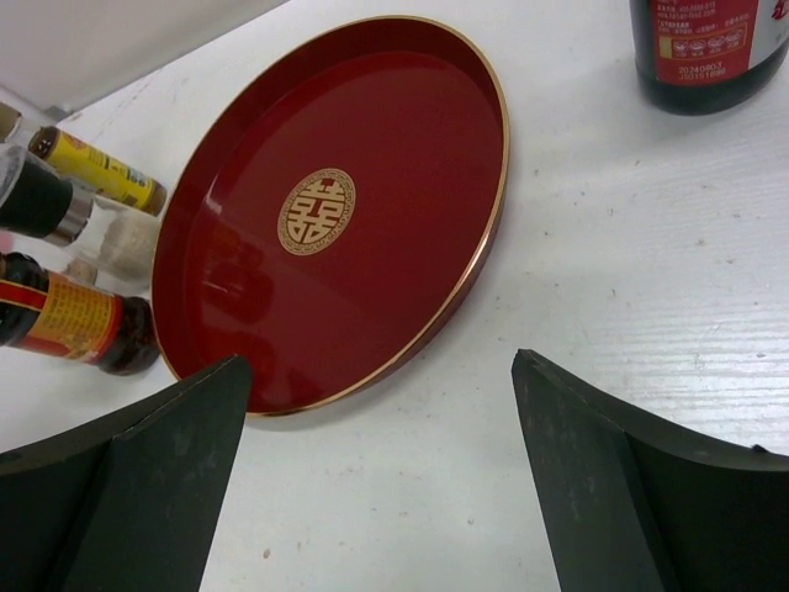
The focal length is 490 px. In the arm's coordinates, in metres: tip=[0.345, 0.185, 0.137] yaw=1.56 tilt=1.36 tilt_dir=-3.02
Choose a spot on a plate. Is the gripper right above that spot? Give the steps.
Plate: at (329, 225)
Spot straight below the gripper: (503, 426)
Gap right in the picture ~ -0.106 m
Gap up in the picture ~ 0.149 m
Picture right, in the arm's axes = (cos(yaw), sin(yaw)) = (cos(1.56), sin(1.56)) = (0.011, 1.000)
Picture up, in the arm's axes = (-sin(yaw), cos(yaw)) = (-1.000, 0.011)
Move = gap right * picture right + gap up * picture up = -0.106 * (0.011, 1.000) + 0.149 * (-1.000, 0.011) = (-0.150, -0.104) m
New position = tip + move = (0.345, 0.185) + (-0.150, -0.104) = (0.195, 0.081) m
Distance to move = sqrt((-0.150)**2 + (-0.104)**2) = 0.183 m
Lined up (within 0.02 m)? 0.183 >= 0.02, so no
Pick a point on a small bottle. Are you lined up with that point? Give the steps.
Small bottle: at (58, 317)
Spot straight below the gripper: (503, 426)
Gap right in the picture ~ -0.277 m
Gap up in the picture ~ 0.088 m
Picture right, in the arm's axes = (cos(yaw), sin(yaw)) = (cos(1.56), sin(1.56)) = (0.011, 1.000)
Picture up, in the arm's axes = (-sin(yaw), cos(yaw)) = (-1.000, 0.011)
Move = gap right * picture right + gap up * picture up = -0.277 * (0.011, 1.000) + 0.088 * (-1.000, 0.011) = (-0.091, -0.276) m
New position = tip + move = (0.345, 0.185) + (-0.091, -0.276) = (0.254, -0.091) m
Distance to move = sqrt((-0.091)**2 + (-0.276)**2) = 0.291 m
Lined up (within 0.02 m)? 0.291 >= 0.02, so no
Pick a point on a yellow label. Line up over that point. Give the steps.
Yellow label: at (102, 173)
Spot straight below the gripper: (503, 426)
Gap right in the picture ~ -0.311 m
Gap up in the picture ~ 0.238 m
Picture right, in the arm's axes = (cos(yaw), sin(yaw)) = (cos(1.56), sin(1.56)) = (0.011, 1.000)
Picture up, in the arm's axes = (-sin(yaw), cos(yaw)) = (-1.000, 0.011)
Move = gap right * picture right + gap up * picture up = -0.311 * (0.011, 1.000) + 0.238 * (-1.000, 0.011) = (-0.241, -0.308) m
New position = tip + move = (0.345, 0.185) + (-0.241, -0.308) = (0.104, -0.123) m
Distance to move = sqrt((-0.241)**2 + (-0.308)**2) = 0.391 m
Lined up before moving (within 0.02 m)? 0.391 >= 0.02, so no
